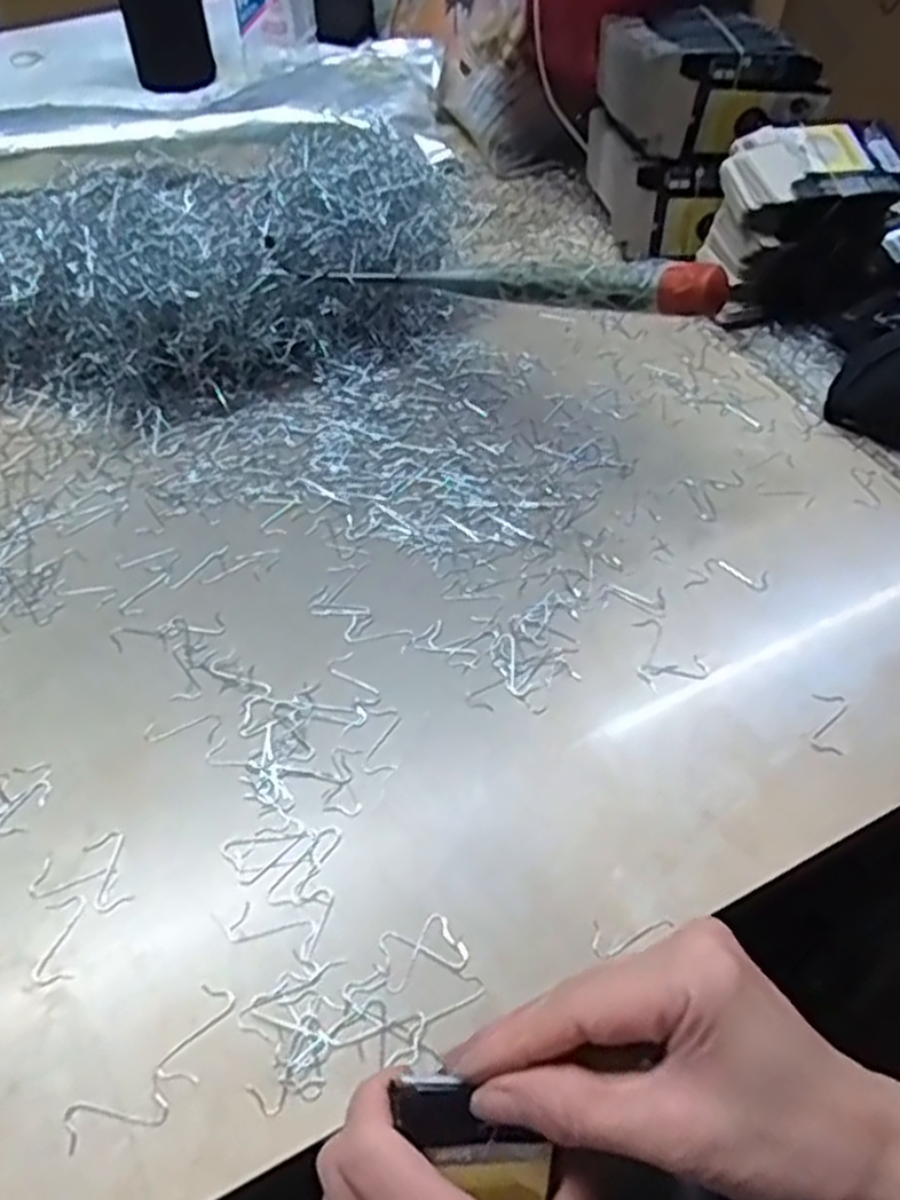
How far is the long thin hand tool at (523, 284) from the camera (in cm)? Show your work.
Edges: (319, 279), (728, 279)
True size across the view ~ 23.9 cm
Apparent size = 728 - 319 = 409 px
Focal length ~ 860 px
Distance from the camera = focal length * true size / apparent size = 860 * 23.9 / 409 = 50.3 cm
